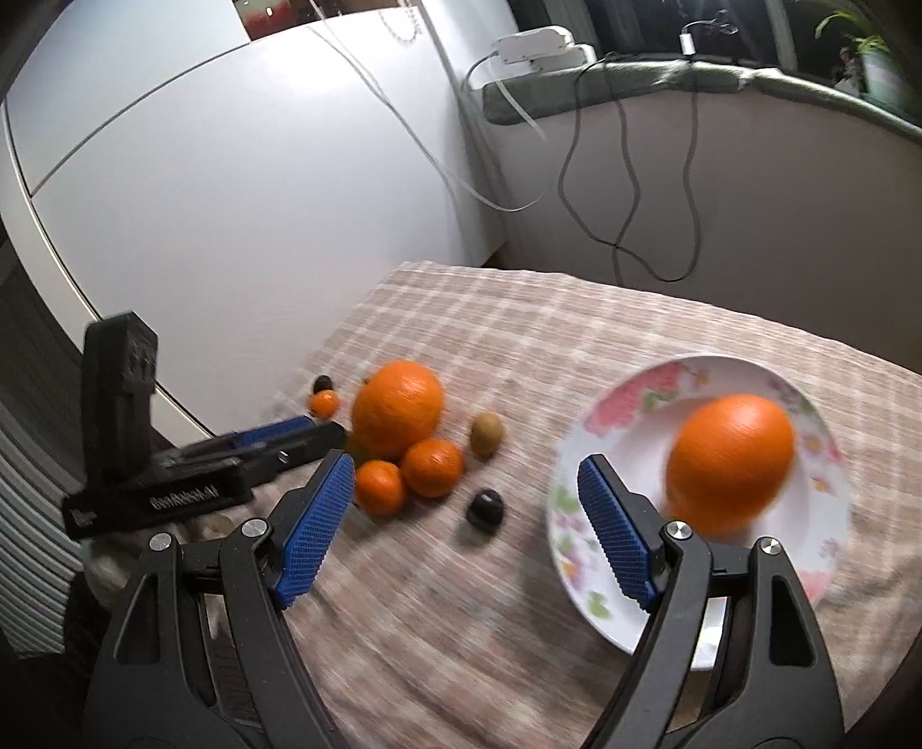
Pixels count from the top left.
Prompt: For a narrow frame that holds only half the photo, right or left, which half should go in so the part of the flowered plate seen at x=635, y=422 is included?
Response: right

Prompt: Is less or more of the flowered plate seen at x=635, y=422 found on the photo's left half than on its right half?
Response: less

